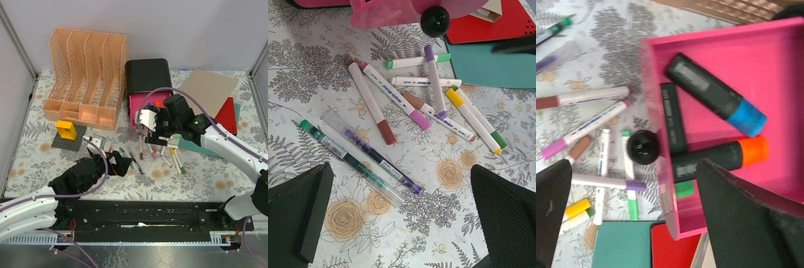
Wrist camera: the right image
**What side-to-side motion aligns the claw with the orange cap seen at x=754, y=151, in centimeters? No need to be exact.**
11 to the right

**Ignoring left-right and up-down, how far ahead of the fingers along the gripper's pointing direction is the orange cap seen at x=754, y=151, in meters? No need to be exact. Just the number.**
0.05

